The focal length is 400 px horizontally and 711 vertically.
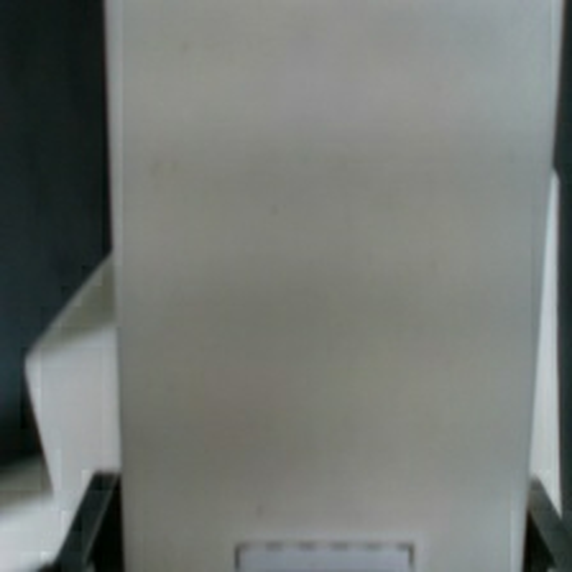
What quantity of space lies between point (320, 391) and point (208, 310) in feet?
0.06

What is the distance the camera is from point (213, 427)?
65 millimetres

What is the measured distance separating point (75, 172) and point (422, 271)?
0.21 metres

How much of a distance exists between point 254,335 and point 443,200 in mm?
31

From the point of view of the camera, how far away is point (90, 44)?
0.21 m

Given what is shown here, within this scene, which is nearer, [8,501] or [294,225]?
[294,225]

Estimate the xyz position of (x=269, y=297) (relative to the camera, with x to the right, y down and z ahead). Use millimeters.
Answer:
(-3, 1, 62)

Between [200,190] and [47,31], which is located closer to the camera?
[200,190]

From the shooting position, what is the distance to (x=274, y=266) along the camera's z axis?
62 mm

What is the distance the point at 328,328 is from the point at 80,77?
0.20 m

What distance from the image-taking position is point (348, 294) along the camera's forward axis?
0.06m

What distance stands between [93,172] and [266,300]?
18.9 cm

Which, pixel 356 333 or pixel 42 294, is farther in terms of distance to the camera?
pixel 42 294

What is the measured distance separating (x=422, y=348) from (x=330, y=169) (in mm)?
22

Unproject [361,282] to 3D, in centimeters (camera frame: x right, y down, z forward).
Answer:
(1.1, 0.0, 6.2)

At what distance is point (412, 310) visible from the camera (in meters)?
0.06

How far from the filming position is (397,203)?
6.1cm

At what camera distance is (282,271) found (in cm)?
6.2

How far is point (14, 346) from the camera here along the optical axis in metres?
0.23

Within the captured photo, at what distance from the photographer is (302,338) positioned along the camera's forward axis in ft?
0.21

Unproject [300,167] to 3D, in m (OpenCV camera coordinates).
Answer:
(0.001, -0.010, 0.060)
